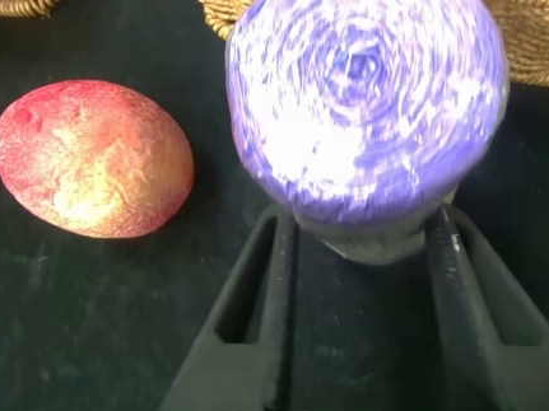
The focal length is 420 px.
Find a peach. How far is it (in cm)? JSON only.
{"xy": [92, 152], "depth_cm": 15.3}
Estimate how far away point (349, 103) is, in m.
0.085
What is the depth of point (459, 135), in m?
0.086
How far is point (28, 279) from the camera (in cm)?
21.9
